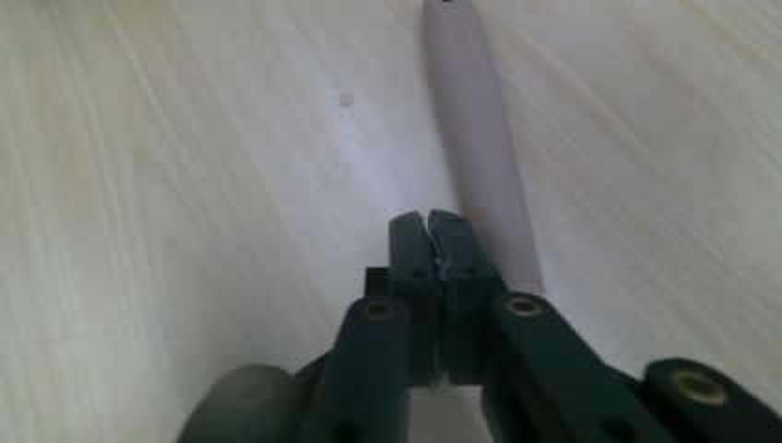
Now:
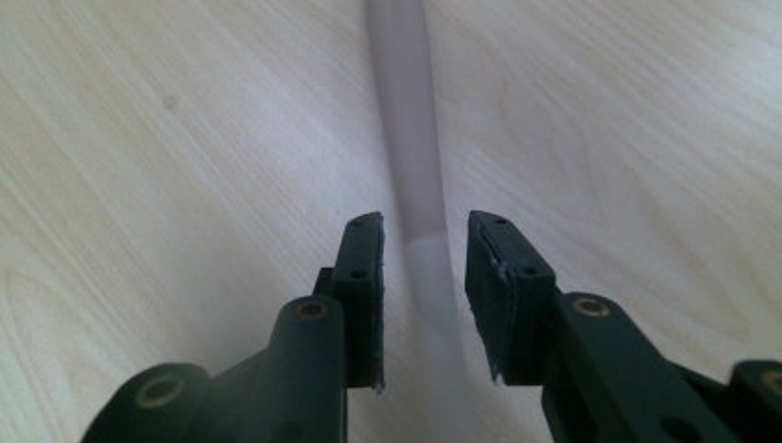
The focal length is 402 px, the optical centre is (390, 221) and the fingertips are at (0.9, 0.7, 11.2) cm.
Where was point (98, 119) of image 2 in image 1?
[274, 104]
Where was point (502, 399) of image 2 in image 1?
out of view
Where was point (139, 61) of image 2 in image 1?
[320, 55]
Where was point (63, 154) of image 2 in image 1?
[236, 133]
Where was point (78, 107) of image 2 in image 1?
[256, 91]
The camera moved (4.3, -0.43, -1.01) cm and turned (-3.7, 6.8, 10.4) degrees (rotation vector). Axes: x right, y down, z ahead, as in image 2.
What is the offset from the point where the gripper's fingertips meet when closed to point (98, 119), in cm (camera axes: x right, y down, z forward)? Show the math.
Same point in image 1: (274, 104)
Lens distortion: small
Corrected for the turn = (274, 104) rotated by (3.7, -6.8, -10.4) degrees = (194, 98)
Parallax in x = 194 - 98 = 96 px
Pixels from centre = 194 - 390 = -196 px
Depth = (focal length · move right - pixels from centre · move ahead) / parallax = (402 · 4.3 - (-196) · (-1.01)) / 96 = (1728.6 - 197.96) / 96 = 1530.64 / 96 = 15.9 cm
Right of the camera ≈ -11.7 cm
Down from the camera ≈ -4.1 cm
From the fingertips = (right, down, depth) - fingertips = (-11.7, -4.1, 15.9) - (0.9, 0.7, 11.2) = (-12.6, -4.8, 4.7) cm
Between the fingers? no
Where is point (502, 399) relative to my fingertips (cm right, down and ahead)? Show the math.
Same point in image 1: out of view, so can't triangulate
Depth by eye ≈ 12.6 cm
Right of the camera = (x - centre x) · depth / focal length = (502 - 390) · 12.6 / 402 = 3.5 cm
Down from the camera = (y - centre y) · depth / focal length = (399 - 221) · 12.6 / 402 = 5.6 cm
From the fingertips = (right, down, depth) - fingertips = (3.5, 5.6, 12.6) - (0.9, 0.7, 11.2) = (2.6, 4.9, 1.4) cm
Between the fingers? no
